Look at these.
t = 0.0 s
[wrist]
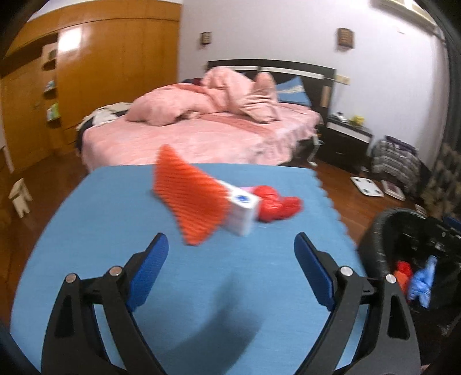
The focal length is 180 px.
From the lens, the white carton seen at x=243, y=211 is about 9 inches away.
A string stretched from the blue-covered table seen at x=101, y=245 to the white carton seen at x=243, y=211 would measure 9 inches.
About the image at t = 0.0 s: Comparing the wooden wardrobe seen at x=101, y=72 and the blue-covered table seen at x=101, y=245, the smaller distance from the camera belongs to the blue-covered table.
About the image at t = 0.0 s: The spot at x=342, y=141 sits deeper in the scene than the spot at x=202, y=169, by 42 inches.
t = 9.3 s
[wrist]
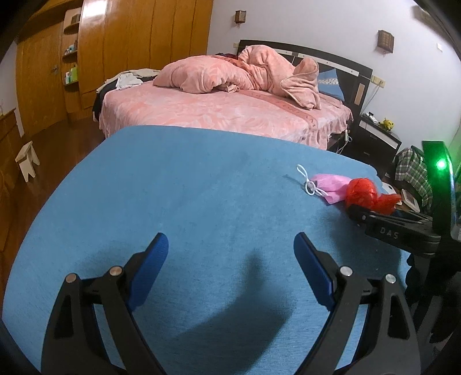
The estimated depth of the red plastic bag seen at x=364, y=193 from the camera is 7 inches.
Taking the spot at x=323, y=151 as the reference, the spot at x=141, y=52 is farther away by 60 inches.
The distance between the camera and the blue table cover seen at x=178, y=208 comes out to 7 inches.
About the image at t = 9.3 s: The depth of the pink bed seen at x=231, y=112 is 23 inches.
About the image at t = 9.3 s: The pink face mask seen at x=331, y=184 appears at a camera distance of 9 inches.
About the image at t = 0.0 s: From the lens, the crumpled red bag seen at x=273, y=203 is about 10 inches away.
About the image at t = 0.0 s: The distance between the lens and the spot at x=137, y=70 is 87 inches.
